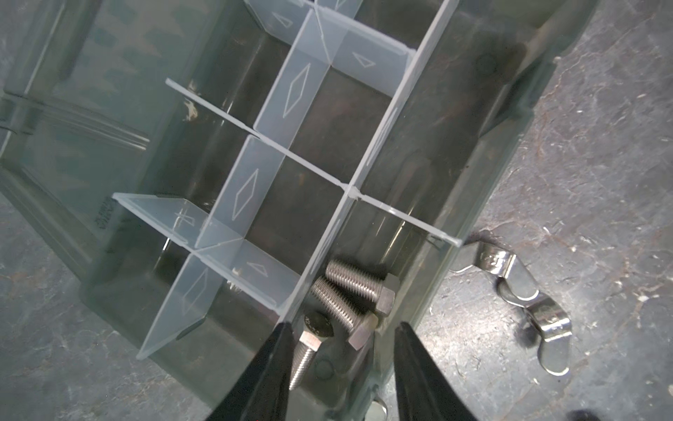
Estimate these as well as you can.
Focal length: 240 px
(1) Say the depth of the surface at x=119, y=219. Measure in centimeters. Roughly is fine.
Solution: Somewhere near 16 cm.
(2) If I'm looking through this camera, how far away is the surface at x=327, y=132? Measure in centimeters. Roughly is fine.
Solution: Somewhere near 18 cm.
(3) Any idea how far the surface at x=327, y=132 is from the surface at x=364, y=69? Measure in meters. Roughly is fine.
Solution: Somewhere around 0.05 m.
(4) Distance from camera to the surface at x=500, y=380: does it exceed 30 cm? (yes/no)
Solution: no
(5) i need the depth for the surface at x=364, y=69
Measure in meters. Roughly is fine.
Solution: It's roughly 0.16 m from the lens.
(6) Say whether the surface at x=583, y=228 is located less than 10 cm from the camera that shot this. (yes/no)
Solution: no
